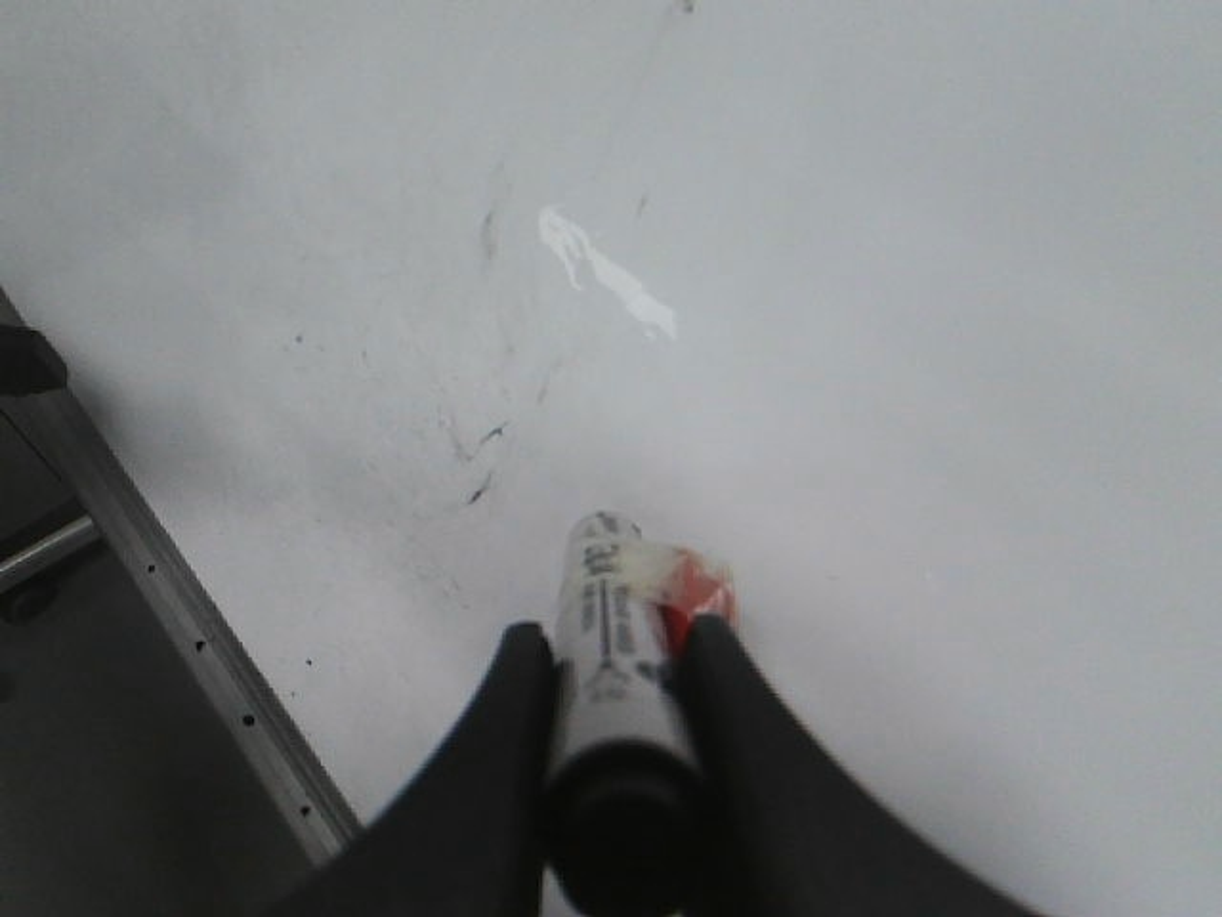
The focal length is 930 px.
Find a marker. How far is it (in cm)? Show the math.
Pixel: (621, 803)
Edges: (558, 714), (680, 714)
Size in the image = 680 − 558 = 122 px
Actual size ≈ 1.2 cm
Depth = focal length × actual size ÷ size in the image = 930 × 1.2 ÷ 122 = 9.1 cm
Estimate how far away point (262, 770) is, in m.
0.266
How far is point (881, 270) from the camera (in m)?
0.186
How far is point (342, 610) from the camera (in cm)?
25.8
